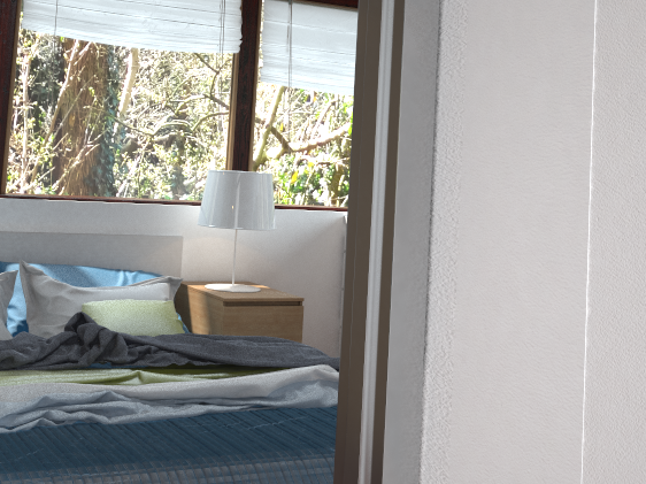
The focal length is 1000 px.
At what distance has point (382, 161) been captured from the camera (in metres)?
1.11

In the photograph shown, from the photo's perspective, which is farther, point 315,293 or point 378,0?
point 315,293

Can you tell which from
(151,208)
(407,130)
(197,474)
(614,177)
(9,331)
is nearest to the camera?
(614,177)

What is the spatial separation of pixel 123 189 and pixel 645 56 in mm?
4596

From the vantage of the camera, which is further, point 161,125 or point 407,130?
point 161,125

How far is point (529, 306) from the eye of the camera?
989 mm

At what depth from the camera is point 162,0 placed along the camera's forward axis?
523 cm

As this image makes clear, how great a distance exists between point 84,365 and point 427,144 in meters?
2.81

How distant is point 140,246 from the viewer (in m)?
5.15

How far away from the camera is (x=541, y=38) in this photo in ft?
3.17

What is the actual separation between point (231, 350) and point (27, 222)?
1545mm

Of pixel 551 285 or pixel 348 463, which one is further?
pixel 348 463

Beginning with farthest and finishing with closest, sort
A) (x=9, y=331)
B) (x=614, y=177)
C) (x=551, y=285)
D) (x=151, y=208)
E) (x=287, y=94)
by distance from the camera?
1. (x=287, y=94)
2. (x=151, y=208)
3. (x=9, y=331)
4. (x=551, y=285)
5. (x=614, y=177)

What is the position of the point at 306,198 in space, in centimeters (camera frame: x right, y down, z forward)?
(-10, -25, 583)

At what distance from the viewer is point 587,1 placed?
91cm

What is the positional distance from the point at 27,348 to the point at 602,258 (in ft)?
10.1

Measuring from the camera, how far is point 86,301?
442 cm

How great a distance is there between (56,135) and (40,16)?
0.61 m

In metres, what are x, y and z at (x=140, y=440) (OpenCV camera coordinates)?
(-0.55, 0.59, 3.12)

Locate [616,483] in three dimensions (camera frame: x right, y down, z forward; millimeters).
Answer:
(243, 196, 904)

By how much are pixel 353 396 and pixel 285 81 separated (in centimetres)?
463

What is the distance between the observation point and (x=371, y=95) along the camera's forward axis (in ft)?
3.66

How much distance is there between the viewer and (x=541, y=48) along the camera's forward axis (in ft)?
3.17
